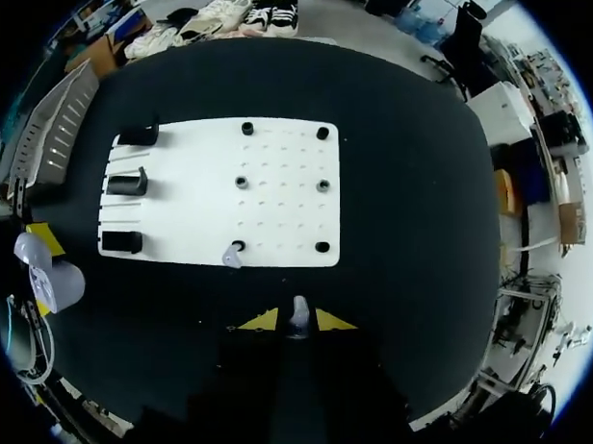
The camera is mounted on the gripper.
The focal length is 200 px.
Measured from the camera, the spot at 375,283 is 21.2 centimetres away.
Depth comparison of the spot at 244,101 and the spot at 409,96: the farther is the spot at 409,96.
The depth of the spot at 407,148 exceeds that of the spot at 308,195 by 3.2 centimetres.
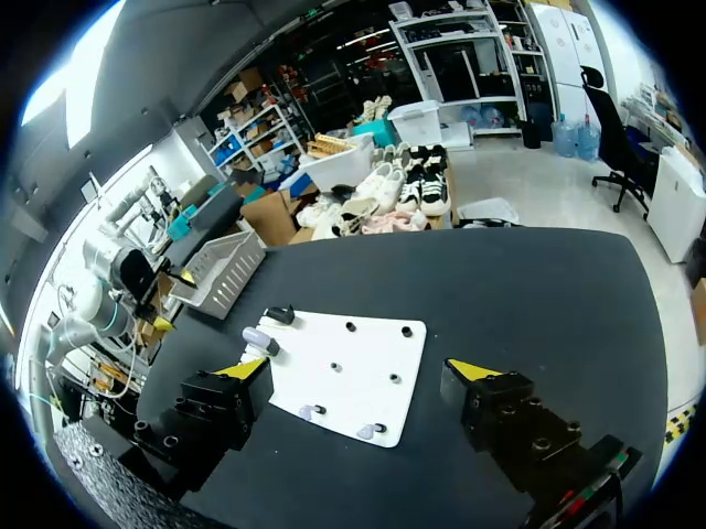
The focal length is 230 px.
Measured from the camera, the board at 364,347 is 29.1 centimetres away.
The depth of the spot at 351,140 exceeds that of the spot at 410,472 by 102.8 centimetres.
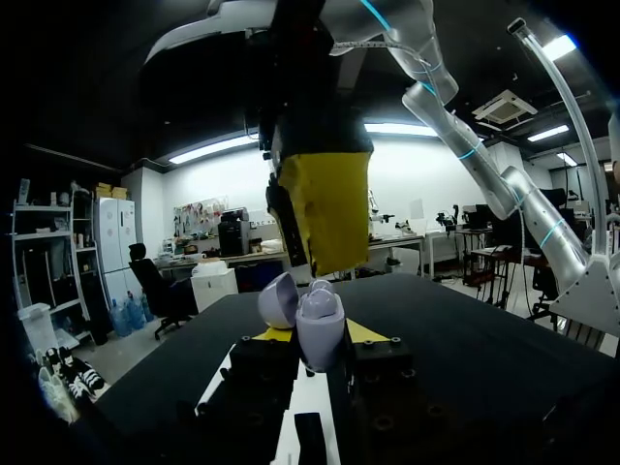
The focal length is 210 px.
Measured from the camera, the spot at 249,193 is 304.2 centimetres away.
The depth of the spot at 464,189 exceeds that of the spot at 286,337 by 305.5 centimetres.
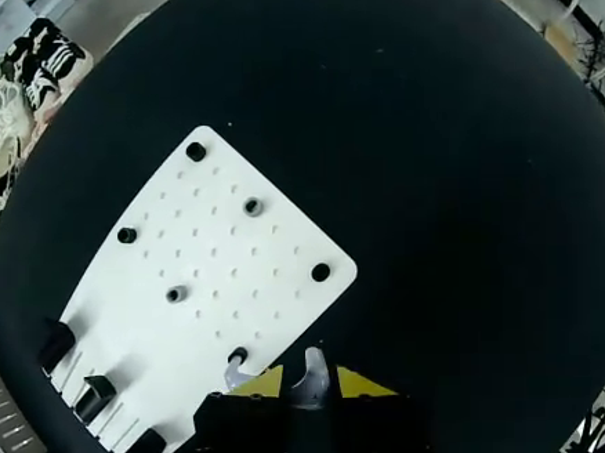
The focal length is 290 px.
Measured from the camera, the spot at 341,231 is 19.7 centimetres away.
